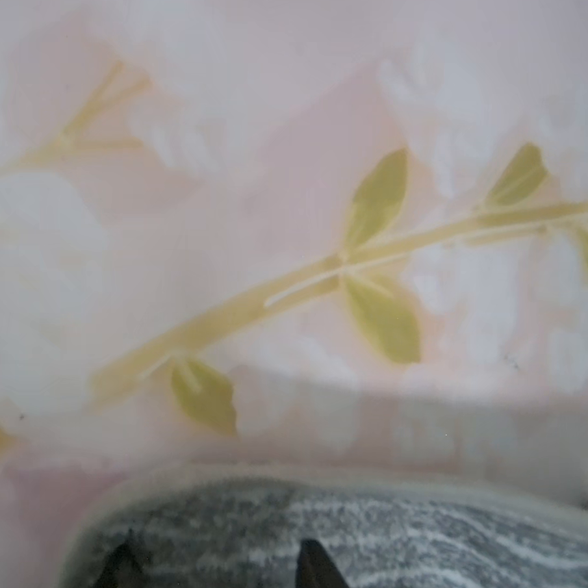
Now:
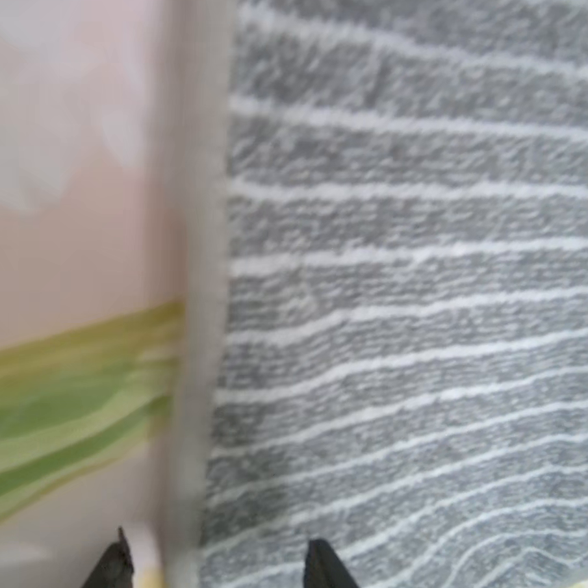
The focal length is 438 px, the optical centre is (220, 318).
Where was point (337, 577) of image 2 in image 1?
on the gripper
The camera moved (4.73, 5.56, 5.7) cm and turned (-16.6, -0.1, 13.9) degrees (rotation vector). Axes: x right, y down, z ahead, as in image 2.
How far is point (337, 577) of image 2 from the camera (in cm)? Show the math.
Same point in image 1: it moves with the camera, so can't triangulate
Depth by eye ~ 8.1 cm
